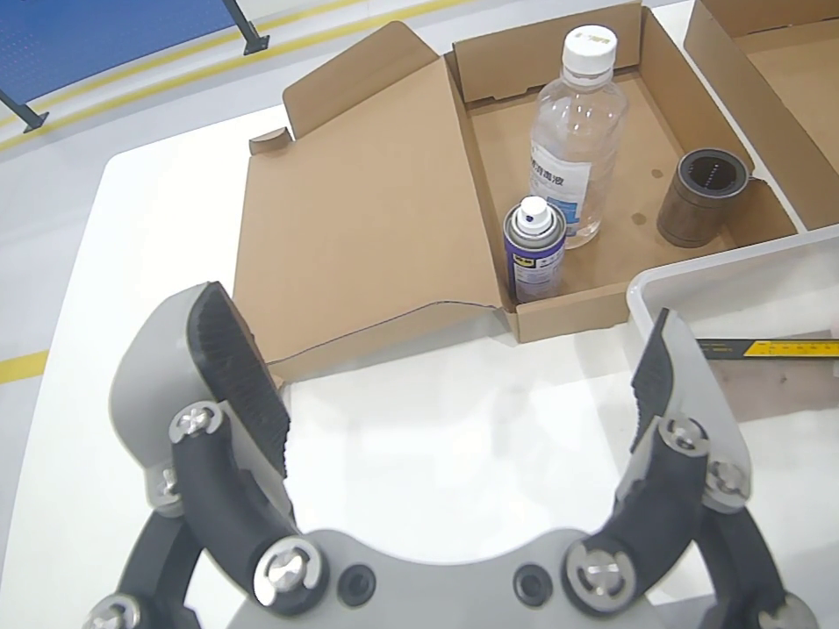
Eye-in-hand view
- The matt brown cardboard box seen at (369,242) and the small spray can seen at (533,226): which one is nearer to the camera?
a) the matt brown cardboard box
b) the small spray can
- b
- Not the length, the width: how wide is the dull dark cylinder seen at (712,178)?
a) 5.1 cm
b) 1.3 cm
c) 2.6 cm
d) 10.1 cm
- a
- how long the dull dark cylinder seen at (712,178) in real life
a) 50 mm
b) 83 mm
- b
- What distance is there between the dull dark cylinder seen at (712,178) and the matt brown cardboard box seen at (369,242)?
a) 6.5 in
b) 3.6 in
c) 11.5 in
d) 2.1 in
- c
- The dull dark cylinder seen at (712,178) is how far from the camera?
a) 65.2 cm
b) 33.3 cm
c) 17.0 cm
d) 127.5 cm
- b
